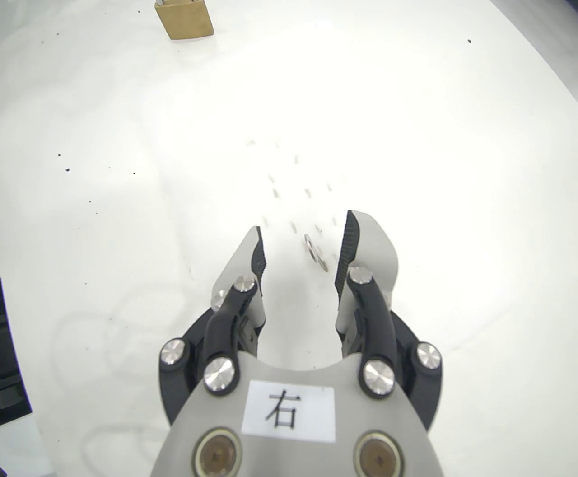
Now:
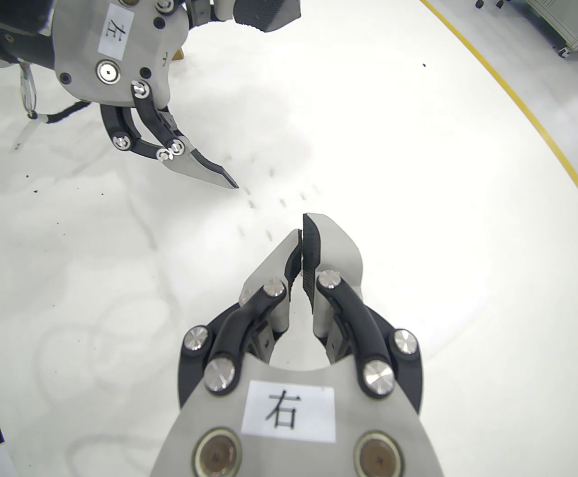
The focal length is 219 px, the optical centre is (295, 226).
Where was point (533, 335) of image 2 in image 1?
out of view
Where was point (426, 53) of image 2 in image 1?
[472, 27]
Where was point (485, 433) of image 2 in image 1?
[521, 434]
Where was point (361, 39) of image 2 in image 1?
[402, 12]
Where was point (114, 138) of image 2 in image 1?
moved
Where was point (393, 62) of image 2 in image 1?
[438, 36]
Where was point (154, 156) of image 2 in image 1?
moved
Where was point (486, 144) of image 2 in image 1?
[538, 127]
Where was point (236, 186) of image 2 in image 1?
moved
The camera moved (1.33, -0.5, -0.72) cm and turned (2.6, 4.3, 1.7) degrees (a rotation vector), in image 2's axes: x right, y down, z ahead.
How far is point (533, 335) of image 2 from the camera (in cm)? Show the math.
Same point in image 1: out of view, so can't triangulate
Depth ≈ 16.8 cm
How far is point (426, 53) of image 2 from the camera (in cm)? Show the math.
Same point in image 1: (472, 27)
Lens distortion: too large to triangulate
Depth ≈ 25.1 cm
